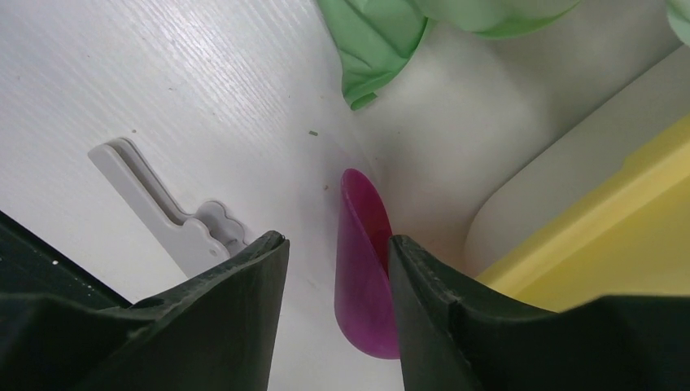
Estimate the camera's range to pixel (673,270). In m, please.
The depth is 0.106 m.
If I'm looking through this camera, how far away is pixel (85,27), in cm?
It's 16.0 cm away.
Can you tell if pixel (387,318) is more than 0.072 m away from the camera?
yes
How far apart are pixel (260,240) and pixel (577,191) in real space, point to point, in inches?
Straight line: 4.9 in.
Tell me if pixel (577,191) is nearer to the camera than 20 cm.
yes
